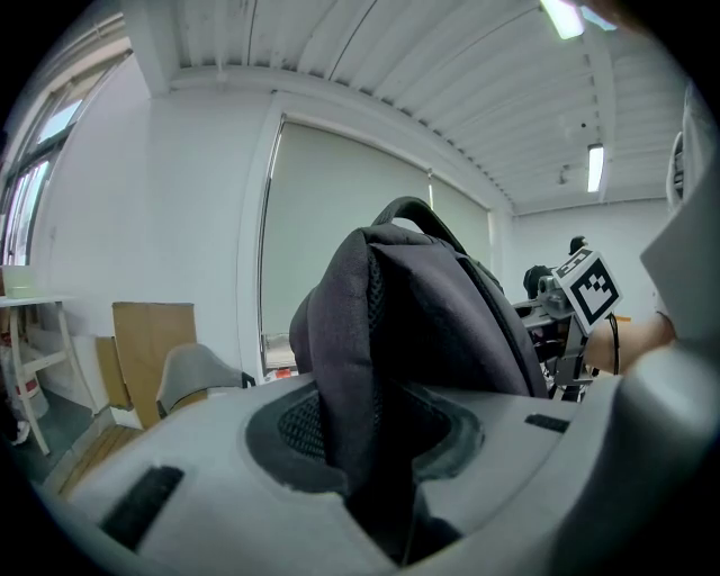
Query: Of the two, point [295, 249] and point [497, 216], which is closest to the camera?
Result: point [295, 249]
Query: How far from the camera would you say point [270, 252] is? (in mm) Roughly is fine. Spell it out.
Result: one thousand one hundred nine millimetres
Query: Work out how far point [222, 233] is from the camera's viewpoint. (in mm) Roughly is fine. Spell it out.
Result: seven hundred ninety-four millimetres
